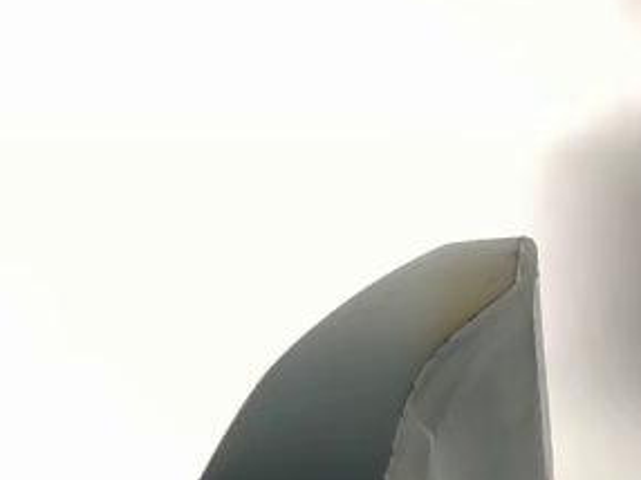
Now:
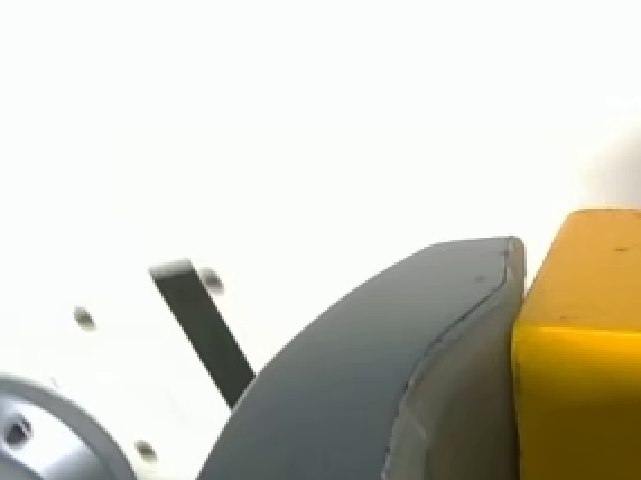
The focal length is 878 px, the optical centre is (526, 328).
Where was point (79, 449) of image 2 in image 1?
out of view
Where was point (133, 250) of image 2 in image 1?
out of view
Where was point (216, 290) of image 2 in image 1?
out of view
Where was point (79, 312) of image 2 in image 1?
out of view
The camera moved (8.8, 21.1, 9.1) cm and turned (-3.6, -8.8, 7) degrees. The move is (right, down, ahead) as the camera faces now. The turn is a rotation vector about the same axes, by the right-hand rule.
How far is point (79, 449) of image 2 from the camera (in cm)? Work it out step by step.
Match in image 1: out of view, so can't triangulate
Depth by eye ≈ 37.5 cm
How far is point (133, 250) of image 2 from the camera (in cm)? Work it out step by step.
Match in image 1: out of view, so can't triangulate
Depth by eye ≈ 32.9 cm
